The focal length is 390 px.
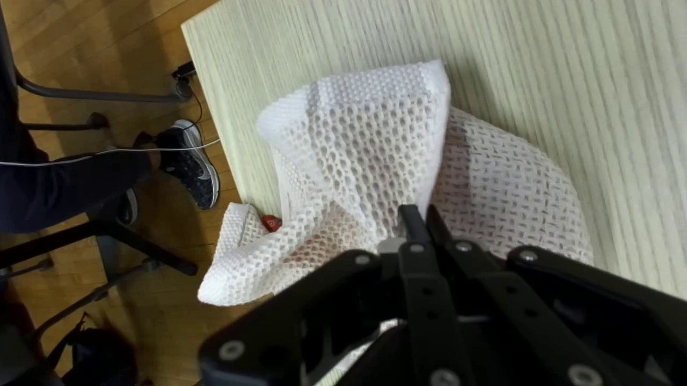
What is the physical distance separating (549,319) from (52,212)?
125.1 cm

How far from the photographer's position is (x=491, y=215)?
17.9 centimetres

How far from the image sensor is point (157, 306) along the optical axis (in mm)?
1757

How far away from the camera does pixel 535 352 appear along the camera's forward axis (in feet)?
0.246

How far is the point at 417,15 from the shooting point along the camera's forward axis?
0.208m

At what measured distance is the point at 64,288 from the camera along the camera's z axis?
83.33 inches

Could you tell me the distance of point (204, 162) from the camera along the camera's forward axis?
1.334m

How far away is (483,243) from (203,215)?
141.7 cm

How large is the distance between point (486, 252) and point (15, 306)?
3154 millimetres

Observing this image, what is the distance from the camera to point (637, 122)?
0.582 ft

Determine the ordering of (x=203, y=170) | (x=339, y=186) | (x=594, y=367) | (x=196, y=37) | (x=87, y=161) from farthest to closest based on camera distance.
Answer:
(x=203, y=170) > (x=87, y=161) > (x=196, y=37) > (x=339, y=186) > (x=594, y=367)

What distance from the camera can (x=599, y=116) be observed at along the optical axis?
0.183m

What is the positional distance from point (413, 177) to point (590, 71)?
96mm

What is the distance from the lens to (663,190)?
0.179 meters

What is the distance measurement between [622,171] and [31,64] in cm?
219.7

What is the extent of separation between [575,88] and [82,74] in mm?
1855

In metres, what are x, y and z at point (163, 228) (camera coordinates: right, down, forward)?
(-0.737, 0.143, 1.592)

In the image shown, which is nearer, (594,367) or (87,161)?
(594,367)

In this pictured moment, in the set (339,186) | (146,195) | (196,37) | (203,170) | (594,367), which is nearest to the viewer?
(594,367)

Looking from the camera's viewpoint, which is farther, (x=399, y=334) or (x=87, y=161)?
(x=87, y=161)

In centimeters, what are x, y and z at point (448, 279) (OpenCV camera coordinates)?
(3.1, 2.6, 11.9)

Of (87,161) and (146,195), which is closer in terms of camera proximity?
(87,161)

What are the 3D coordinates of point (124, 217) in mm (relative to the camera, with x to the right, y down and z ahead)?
(-937, 104, 1667)
